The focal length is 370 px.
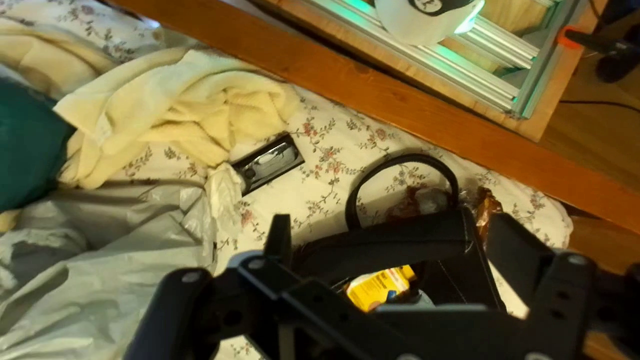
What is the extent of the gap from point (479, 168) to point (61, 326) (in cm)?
69.2

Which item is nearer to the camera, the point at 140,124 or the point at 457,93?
the point at 140,124

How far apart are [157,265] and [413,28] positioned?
0.52m

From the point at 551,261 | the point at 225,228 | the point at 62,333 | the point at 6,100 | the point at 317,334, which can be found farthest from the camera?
the point at 225,228

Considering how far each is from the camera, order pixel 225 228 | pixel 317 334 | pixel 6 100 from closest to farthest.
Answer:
pixel 317 334, pixel 6 100, pixel 225 228

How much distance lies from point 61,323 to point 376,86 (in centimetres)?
50.6

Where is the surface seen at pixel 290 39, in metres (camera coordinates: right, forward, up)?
(-0.049, 0.552, 0.215)

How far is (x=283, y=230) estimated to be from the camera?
14.0cm

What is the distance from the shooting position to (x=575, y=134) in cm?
168.9

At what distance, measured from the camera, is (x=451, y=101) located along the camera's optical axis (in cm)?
66.7

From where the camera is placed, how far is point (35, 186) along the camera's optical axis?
553 mm

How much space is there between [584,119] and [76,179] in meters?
1.97

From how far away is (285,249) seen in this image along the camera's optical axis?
128 millimetres

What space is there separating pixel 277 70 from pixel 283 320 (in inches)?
19.89

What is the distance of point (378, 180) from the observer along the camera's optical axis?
0.70m

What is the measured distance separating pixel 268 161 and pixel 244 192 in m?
0.07

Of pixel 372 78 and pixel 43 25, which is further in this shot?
pixel 43 25

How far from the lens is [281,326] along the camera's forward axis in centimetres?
9.5

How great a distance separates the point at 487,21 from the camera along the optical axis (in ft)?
2.02

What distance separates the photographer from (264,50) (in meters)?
0.55

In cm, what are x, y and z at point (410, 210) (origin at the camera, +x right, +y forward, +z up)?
(16.4, 68.6, -5.2)

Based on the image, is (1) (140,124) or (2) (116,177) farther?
(2) (116,177)

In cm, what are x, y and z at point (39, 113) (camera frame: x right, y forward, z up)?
(-39.3, 51.0, 9.7)
